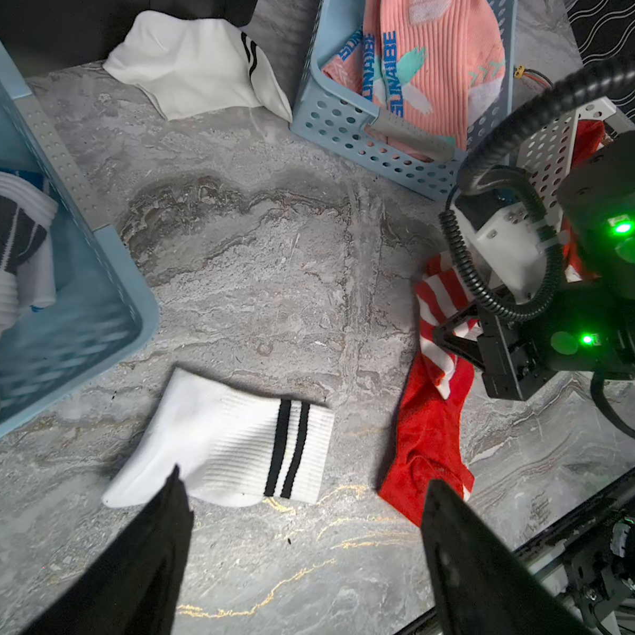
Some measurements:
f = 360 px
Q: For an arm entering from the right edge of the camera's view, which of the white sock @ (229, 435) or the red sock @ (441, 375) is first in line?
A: the red sock
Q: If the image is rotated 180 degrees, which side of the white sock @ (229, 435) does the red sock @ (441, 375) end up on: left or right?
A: left
